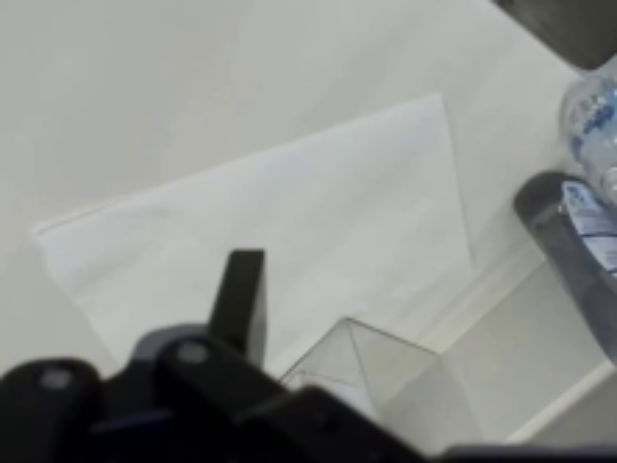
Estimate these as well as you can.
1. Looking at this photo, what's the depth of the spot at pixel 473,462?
10 centimeters
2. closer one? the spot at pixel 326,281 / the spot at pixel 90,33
The spot at pixel 90,33
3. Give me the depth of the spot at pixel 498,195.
56 centimeters
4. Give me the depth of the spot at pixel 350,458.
9 centimeters
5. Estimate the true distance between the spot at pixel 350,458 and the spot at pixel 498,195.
49 centimeters
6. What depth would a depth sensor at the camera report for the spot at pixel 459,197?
55 centimeters
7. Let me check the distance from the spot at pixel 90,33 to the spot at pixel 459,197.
28 centimeters
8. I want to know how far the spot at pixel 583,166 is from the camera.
52 centimeters
